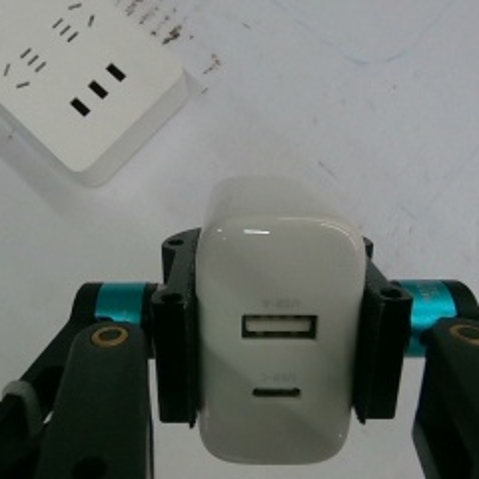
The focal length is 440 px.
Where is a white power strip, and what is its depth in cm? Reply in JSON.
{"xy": [84, 78], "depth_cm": 24.2}
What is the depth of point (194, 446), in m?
0.24
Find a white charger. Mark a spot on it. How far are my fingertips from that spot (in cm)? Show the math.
Where the fingertips would meet: at (251, 264), depth ≈ 11.2 cm
White charger: at (280, 252), depth ≈ 7.6 cm
Ahead = object depth − fingertip depth = 7.6 − 11.2 = -3.6 cm
Right of the fingertips ≈ 0.2 cm
Down from the fingertips ≈ -0.4 cm
Distance = √(ahead² + right² + down²) = √((-3.6)² + 0.2² + (-0.4)²) = 3.6 cm
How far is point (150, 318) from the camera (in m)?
0.08
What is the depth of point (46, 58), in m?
0.24
